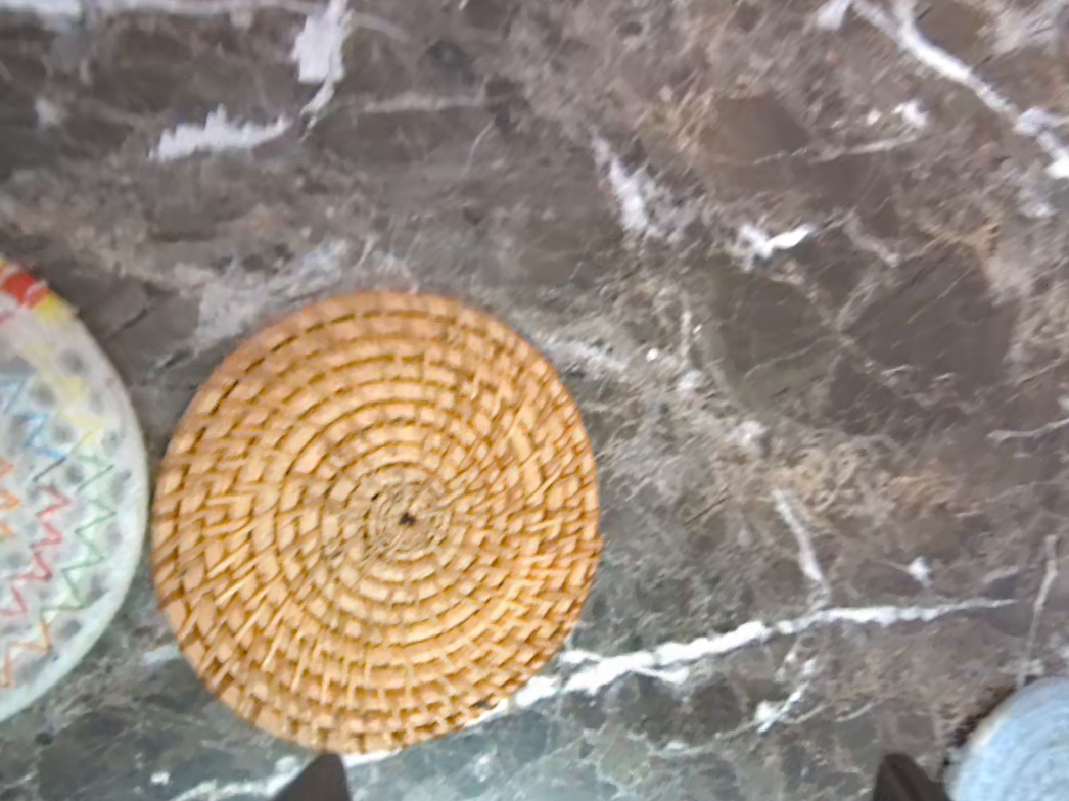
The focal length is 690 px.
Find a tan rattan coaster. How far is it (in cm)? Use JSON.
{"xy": [375, 498], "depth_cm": 17.1}
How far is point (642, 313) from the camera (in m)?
0.199
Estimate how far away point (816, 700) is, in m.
0.223
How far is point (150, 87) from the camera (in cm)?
15.5
